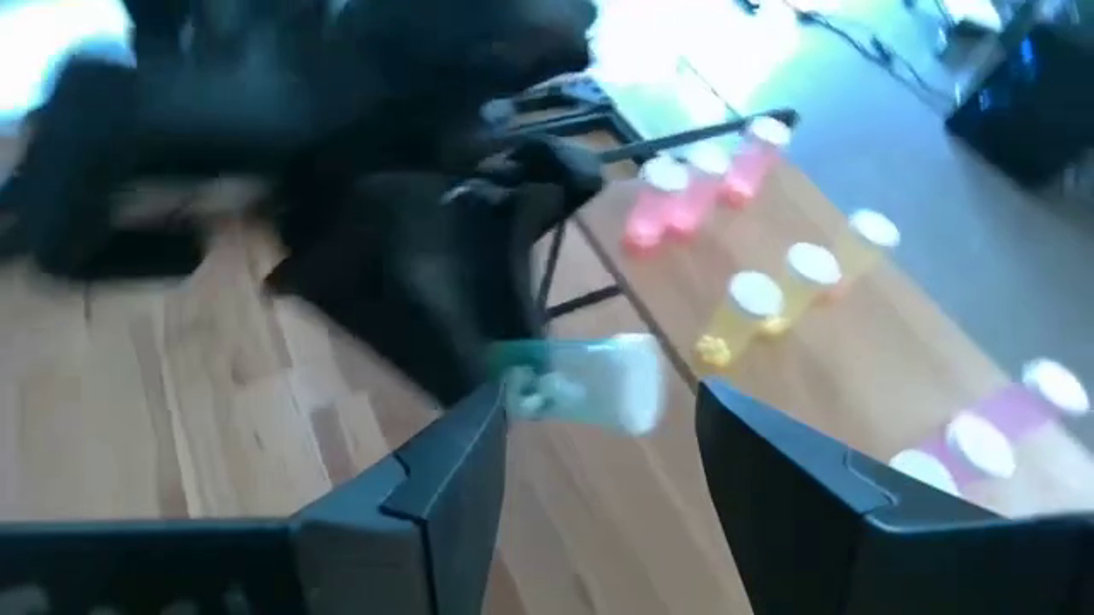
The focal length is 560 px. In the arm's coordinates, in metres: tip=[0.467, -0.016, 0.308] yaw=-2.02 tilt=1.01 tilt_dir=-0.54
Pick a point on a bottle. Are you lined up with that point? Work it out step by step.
Bottle: at (582, 383)
Going straight down, the gripper lands: below the picture
Error right in the picture ≈ -0.001 m
Error up in the picture ≈ 0.016 m
Picture right, in the arm's axes = (cos(yaw), sin(yaw)) = (cos(-2.02), sin(-2.02)) = (-0.434, -0.901)
Picture up, in the arm's axes = (-sin(yaw), cos(yaw)) = (0.901, -0.434)
Move = error right · picture right + error up · picture up = -0.001 · (-0.434, -0.901) + 0.016 · (0.901, -0.434) = (0.015, -0.006) m
New position = tip + move = (0.467, -0.016) + (0.015, -0.006) = (0.482, -0.022) m
Length of the move = √(0.015² + (-0.006)²) = 0.016 m
Lined up (within 0.02 m)? 0.016 < 0.02, so yes
